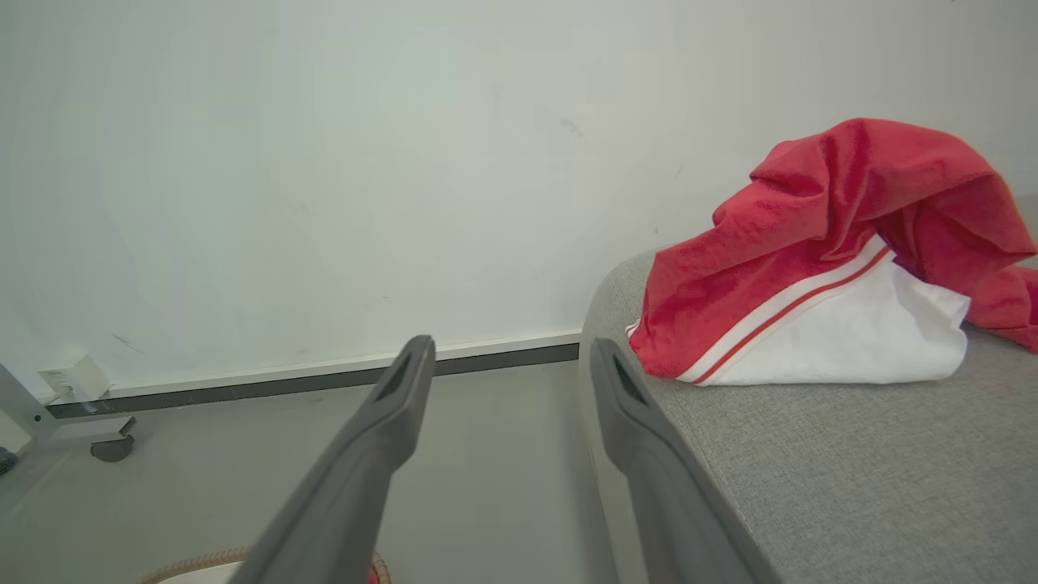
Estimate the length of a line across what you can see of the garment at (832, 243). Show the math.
Physical size ≈ 13.5 cm
Edges: (831, 129), (834, 381)
Size in the image = sqrt((834 - 831)^2 + (381 - 129)^2) = 252 px
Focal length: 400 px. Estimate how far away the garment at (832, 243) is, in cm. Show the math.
Depth = focal length * physical size / size in the image = 400 * 13.5 / 252 = 21.4 cm
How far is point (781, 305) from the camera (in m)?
0.234
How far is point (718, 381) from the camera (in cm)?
25.0
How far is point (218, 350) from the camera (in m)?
0.760
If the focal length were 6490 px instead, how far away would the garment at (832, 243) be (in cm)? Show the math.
Depth = focal length * physical size / size in the image = 6490 * 13.5 / 252 = 347.7 cm
